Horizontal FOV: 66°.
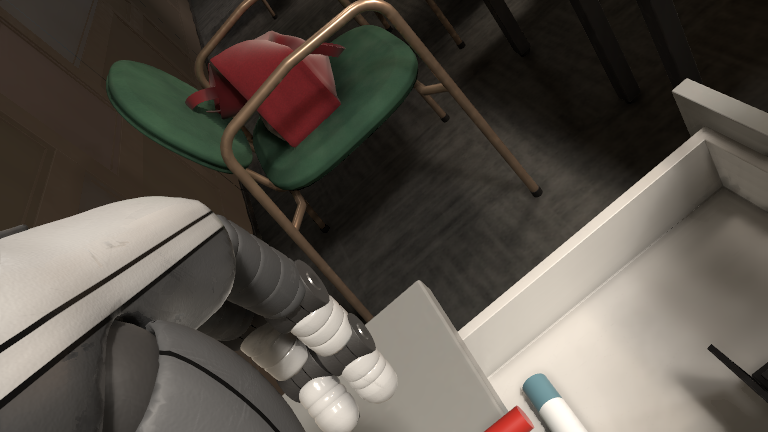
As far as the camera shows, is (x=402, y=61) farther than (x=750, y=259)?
Yes

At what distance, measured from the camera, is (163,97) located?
1.217 metres

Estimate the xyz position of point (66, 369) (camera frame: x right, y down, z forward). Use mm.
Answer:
(-36, 17, 66)

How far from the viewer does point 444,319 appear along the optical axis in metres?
0.501

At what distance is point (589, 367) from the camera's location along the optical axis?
1.738ft

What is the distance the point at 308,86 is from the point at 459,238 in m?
0.548

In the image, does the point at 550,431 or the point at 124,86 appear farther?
the point at 124,86

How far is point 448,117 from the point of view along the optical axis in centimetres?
182.9

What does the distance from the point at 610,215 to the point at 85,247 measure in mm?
503

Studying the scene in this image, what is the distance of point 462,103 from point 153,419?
3.904 feet

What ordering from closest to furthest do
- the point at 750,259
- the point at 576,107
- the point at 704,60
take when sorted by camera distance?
the point at 750,259
the point at 704,60
the point at 576,107

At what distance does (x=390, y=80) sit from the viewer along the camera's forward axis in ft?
4.011

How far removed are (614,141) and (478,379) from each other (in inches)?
42.94

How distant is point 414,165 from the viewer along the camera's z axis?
5.913ft

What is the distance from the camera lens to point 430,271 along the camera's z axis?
1.498m

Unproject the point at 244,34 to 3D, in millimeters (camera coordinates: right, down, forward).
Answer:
(-869, -1131, 3669)

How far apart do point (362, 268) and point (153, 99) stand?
29.18 inches

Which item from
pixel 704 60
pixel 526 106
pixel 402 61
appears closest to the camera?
pixel 402 61

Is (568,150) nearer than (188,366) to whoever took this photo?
No

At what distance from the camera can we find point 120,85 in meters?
1.144

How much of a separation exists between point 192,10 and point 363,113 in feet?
12.866

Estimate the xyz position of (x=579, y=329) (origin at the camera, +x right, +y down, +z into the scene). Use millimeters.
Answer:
(185, 107, 557)

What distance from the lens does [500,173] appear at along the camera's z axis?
1.553m
